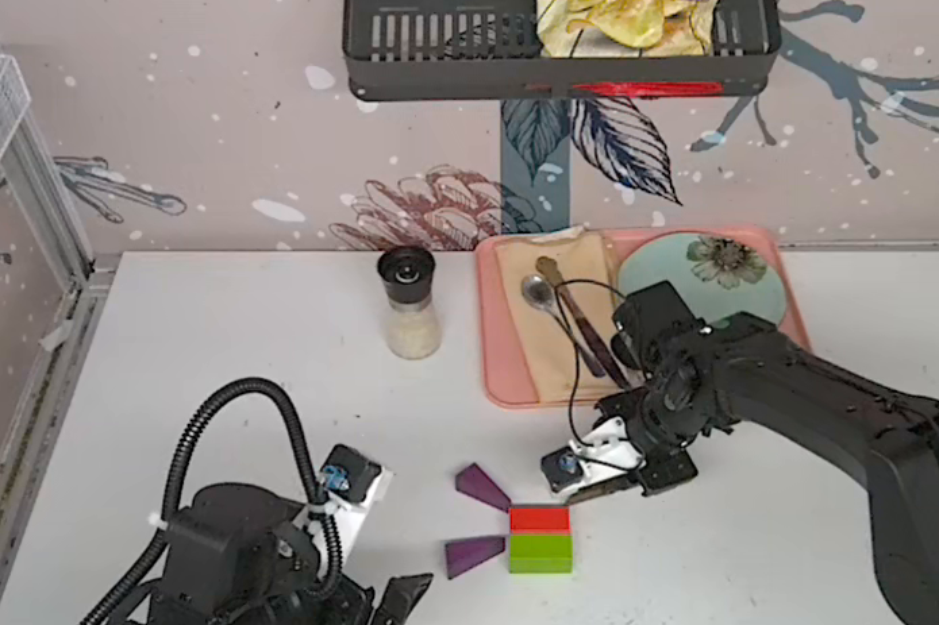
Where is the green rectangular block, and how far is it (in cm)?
(530, 554), 96.0 cm
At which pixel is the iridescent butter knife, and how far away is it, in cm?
(547, 265), 120.9 cm
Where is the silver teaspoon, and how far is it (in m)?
(537, 292), 1.161 m
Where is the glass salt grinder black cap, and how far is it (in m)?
(405, 270), 1.057 m
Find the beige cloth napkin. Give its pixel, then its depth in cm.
(557, 367), 110.7 cm
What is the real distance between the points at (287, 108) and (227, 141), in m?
0.09
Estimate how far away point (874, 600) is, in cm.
62.7
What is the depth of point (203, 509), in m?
0.59
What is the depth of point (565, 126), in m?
1.14
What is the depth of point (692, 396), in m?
0.79
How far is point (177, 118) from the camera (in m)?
1.11
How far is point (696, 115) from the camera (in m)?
1.14
